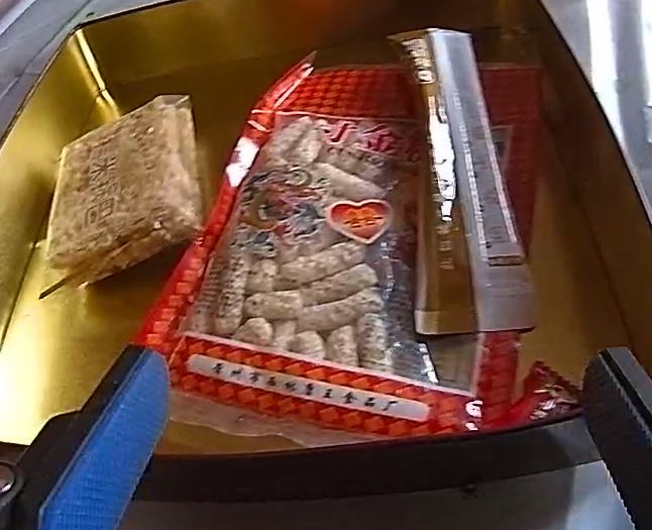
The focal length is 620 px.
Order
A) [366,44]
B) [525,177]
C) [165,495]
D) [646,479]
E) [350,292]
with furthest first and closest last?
[366,44] > [525,177] > [350,292] > [165,495] > [646,479]

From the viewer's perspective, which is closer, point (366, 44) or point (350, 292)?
point (350, 292)

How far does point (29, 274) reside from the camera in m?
0.29

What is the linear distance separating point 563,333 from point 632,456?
14.1 centimetres

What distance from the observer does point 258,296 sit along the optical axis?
23.5 centimetres

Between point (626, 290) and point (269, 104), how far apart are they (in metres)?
0.20

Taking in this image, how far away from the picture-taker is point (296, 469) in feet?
0.56

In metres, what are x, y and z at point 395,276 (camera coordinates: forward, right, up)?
(0.239, 0.027, -0.004)

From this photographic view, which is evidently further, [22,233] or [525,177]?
[22,233]

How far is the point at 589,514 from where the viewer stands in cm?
18.2

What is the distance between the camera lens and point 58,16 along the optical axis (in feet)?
1.57

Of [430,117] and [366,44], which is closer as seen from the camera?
[430,117]

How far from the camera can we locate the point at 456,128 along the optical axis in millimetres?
263

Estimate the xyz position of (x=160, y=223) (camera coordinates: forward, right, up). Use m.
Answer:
(0.256, -0.070, 0.016)

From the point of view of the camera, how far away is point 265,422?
8.30 inches

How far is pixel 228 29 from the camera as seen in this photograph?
13.99 inches

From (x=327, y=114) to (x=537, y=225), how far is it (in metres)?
0.12

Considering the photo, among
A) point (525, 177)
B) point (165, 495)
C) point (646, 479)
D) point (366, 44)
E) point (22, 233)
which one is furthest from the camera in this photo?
point (366, 44)

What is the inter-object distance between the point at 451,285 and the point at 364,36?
195mm

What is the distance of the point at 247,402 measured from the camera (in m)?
0.22

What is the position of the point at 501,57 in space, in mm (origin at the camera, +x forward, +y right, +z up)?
(327, 99, 116)

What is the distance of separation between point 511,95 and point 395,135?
0.06 m

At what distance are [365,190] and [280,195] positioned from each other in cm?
3.7
